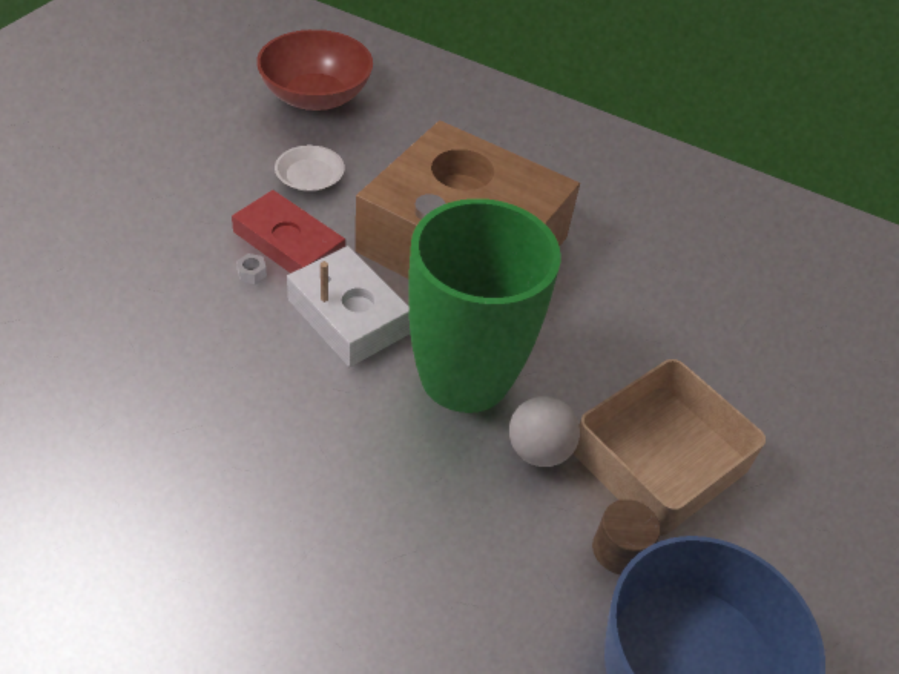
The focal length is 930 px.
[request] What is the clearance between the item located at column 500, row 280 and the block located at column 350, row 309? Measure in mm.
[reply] 15 millimetres
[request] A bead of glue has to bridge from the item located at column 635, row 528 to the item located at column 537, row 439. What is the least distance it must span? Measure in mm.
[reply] 41 millimetres
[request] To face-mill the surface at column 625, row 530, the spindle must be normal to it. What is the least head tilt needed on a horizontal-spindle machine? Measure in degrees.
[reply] 90 deg
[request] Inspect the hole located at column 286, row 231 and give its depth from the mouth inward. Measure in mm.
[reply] 4 millimetres
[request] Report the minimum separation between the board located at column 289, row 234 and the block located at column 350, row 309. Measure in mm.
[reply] 6 millimetres
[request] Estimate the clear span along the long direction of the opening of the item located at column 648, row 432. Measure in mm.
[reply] 85 millimetres
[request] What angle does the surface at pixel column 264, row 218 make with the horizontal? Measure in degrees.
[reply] 0 deg
